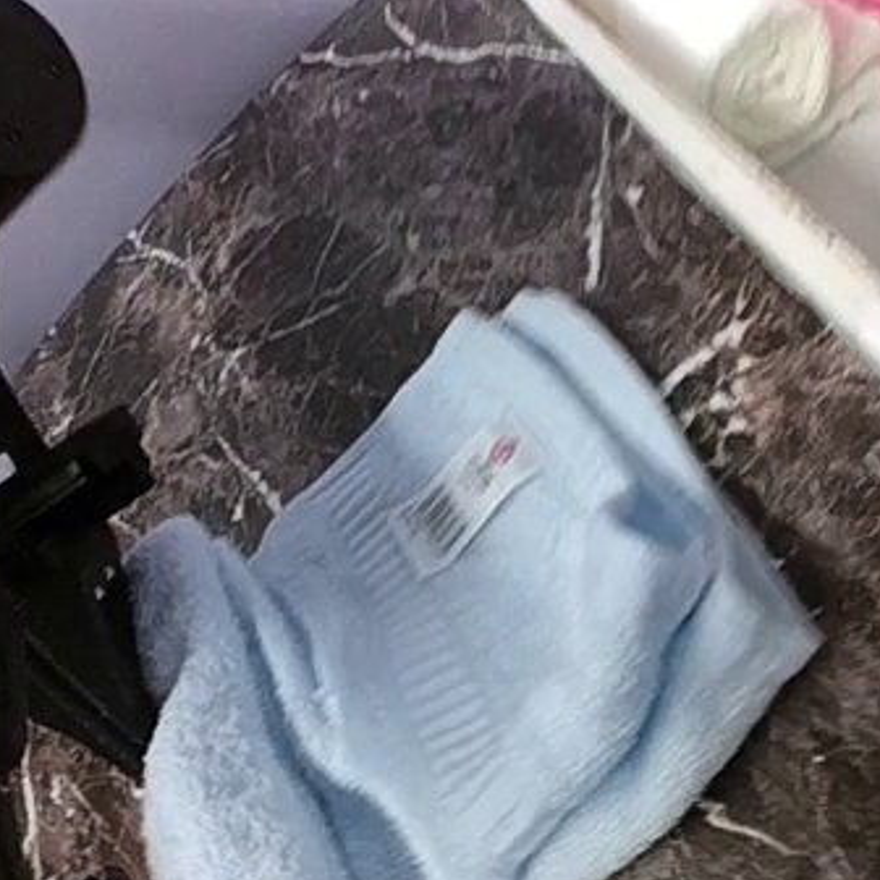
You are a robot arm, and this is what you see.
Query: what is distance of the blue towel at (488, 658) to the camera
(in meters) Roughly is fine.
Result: About 0.22 m.
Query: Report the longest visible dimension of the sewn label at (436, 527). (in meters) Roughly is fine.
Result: close to 0.05 m
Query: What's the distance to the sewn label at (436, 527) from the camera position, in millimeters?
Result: Roughly 255 mm from the viewpoint.
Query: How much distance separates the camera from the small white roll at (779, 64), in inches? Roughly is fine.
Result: The small white roll at (779, 64) sits about 9 in away.
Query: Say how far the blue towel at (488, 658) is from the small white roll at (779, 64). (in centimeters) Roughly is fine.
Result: Roughly 19 cm.
